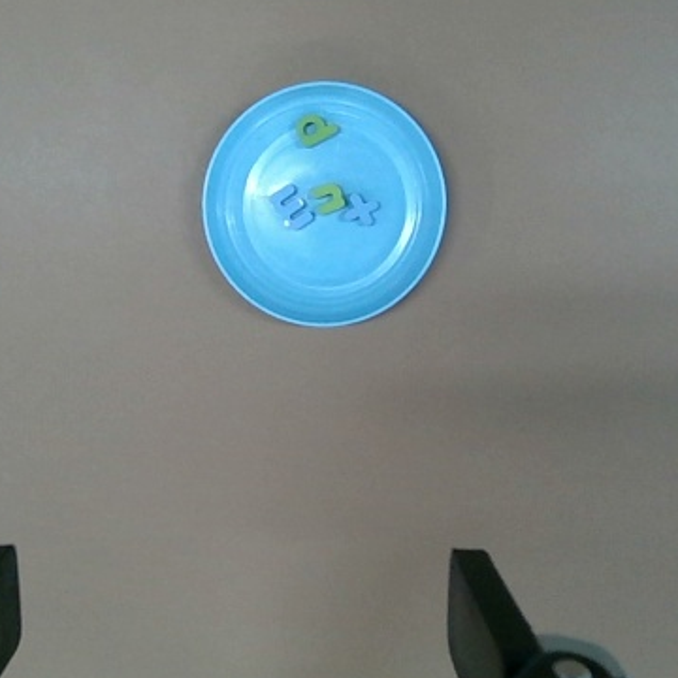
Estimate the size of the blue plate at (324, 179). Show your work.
True size ~ 19.8 cm
Opposite edges: (324, 81), (324, 324)
Size in pixels = 324 - 81 = 243 px
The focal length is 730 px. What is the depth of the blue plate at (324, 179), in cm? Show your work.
Depth = focal length * true size / size in pixels = 730 * 19.8 / 243 = 59.5 cm
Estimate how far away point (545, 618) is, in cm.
65.6
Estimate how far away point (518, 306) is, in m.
0.622
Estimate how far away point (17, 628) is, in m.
0.155
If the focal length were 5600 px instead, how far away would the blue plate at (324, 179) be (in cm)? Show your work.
Depth = focal length * true size / size in pixels = 5600 * 19.8 / 243 = 456.3 cm
